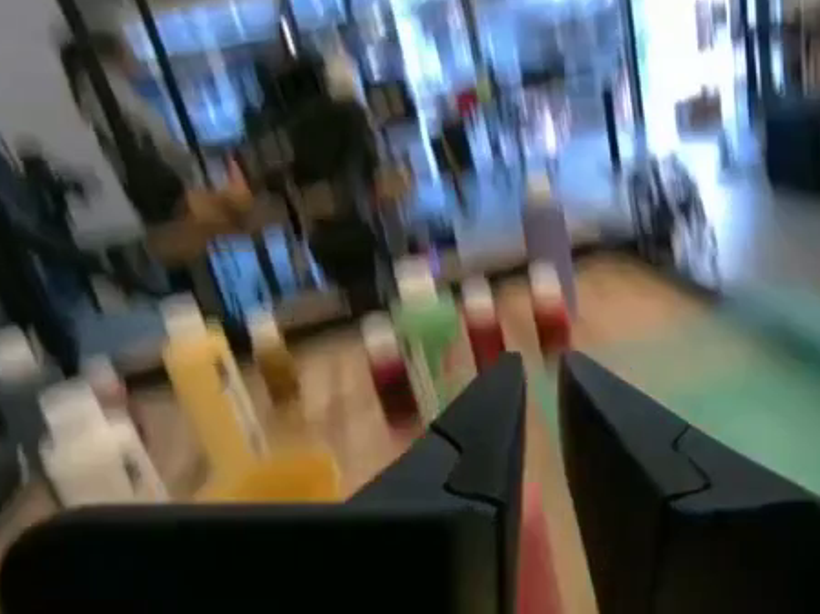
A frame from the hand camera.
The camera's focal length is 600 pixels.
Left or right of the claw is the yellow bottle at pixel <199, 359>? Answer in a sentence. To grasp the yellow bottle at pixel <199, 359>, the jaws have to slide left.
Tell me whether the jaws would still fall short of the yellow bottle at pixel <199, 359> once pushed 0.2 metres along their axis. yes
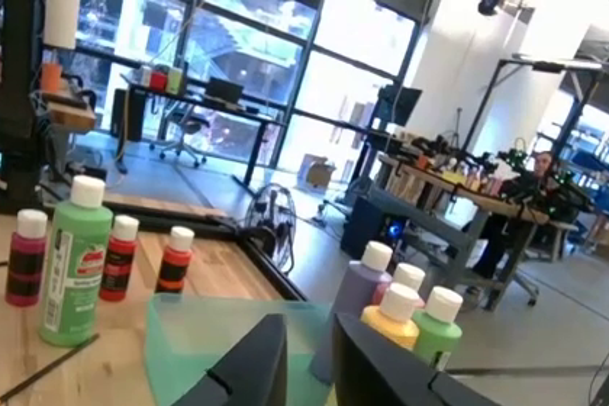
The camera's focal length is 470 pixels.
Left or right of the claw is the white cap at pixel <442, 306>? Answer in a sentence. To grasp the white cap at pixel <442, 306>, the jaws have to slide right.
Tell me whether the jaws would still fall short of the white cap at pixel <442, 306> once pushed 0.4 metres along their axis. no
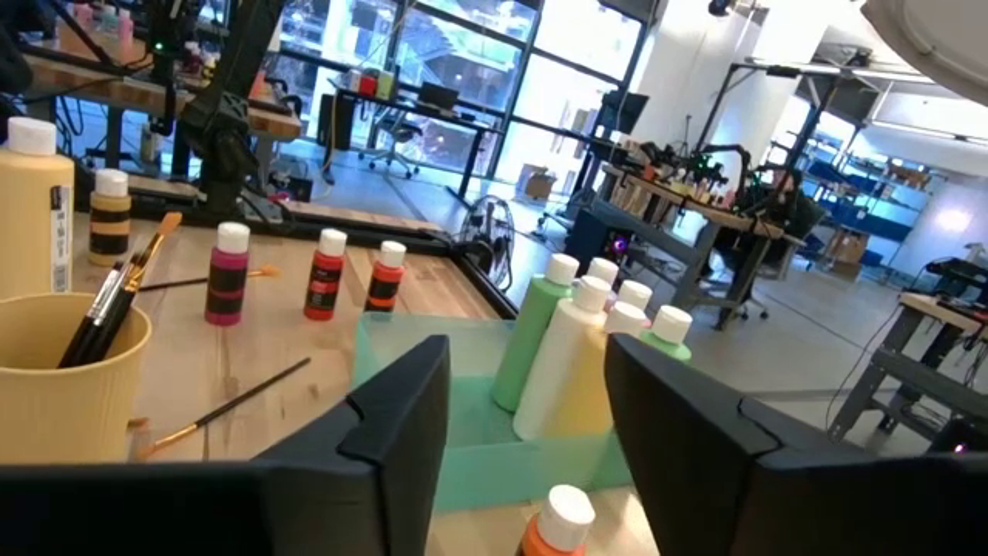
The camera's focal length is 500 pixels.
Left or right of the claw is the white cap at pixel <567, 515>? Answer in a sentence. To grasp the white cap at pixel <567, 515>, the jaws have to slide right.
Tell me whether the jaws would still fall short of the white cap at pixel <567, 515> once pushed 0.05 metres along their axis. yes
